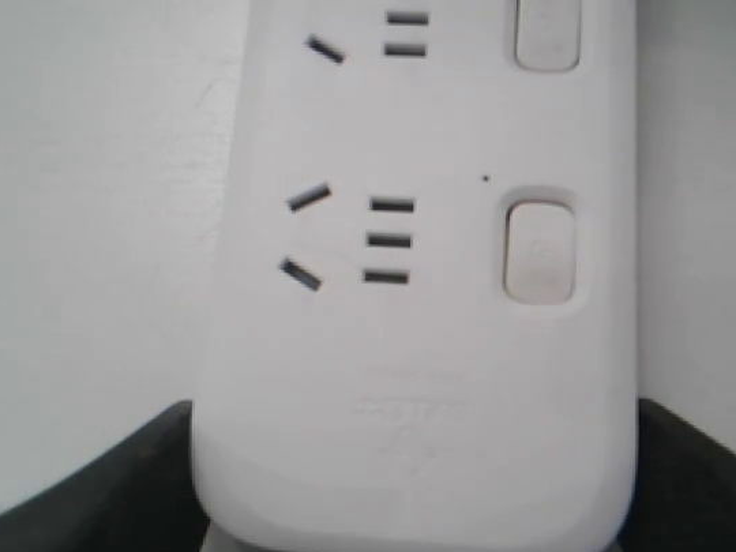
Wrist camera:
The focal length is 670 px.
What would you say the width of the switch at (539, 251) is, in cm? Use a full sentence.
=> The switch at (539, 251) is approximately 1.1 cm in width.
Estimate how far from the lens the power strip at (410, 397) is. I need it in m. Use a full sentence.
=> The power strip at (410, 397) is at a depth of 0.103 m.
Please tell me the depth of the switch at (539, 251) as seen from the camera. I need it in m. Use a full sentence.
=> The distance from the camera to the switch at (539, 251) is 0.110 m.
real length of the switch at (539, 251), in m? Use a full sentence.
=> Lengthwise, the switch at (539, 251) comes in at around 0.017 m.
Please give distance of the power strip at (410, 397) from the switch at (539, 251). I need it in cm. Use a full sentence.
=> From the power strip at (410, 397) to the switch at (539, 251) it is 3.2 cm.
